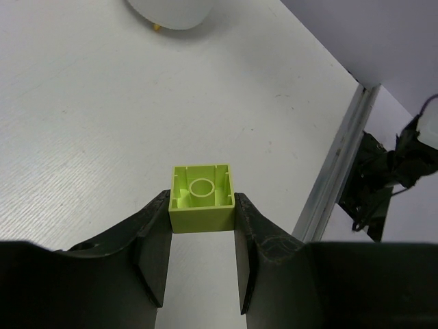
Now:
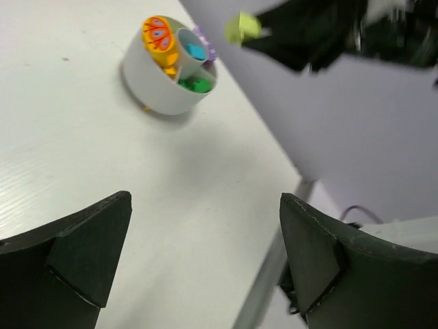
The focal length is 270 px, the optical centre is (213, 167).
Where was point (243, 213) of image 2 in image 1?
[288, 130]
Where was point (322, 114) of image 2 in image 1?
out of view
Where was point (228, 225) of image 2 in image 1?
[271, 143]
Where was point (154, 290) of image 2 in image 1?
hidden
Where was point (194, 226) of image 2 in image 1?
[230, 147]
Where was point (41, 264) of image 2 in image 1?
on the gripper
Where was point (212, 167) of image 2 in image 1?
[244, 83]
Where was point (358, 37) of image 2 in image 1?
out of view
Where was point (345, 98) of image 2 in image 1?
out of view
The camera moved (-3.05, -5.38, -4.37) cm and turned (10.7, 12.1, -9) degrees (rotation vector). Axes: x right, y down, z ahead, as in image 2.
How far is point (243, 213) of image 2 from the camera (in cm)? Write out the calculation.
Match in image 1: (288, 130)
Lens distortion: small
Corrected for the turn = (288, 130) rotated by (-10.7, -12.1, 9) degrees = (230, 188)
Shift in y = 188 - 213 = -25 px
Pixels from centre = 188 - 167 = 21 px
Depth = (focal length × move down - pixels from centre × move ahead) / shift = (270 × (-5.38) - 21 × (-4.37)) / (-25) = (-1452.6 - (-91.77)) / (-25) = -1360.83 / (-25) = 54.4 cm
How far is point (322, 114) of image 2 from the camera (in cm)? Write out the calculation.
Match in image 1: out of view, so can't triangulate
Depth by eye ≈ 70.5 cm
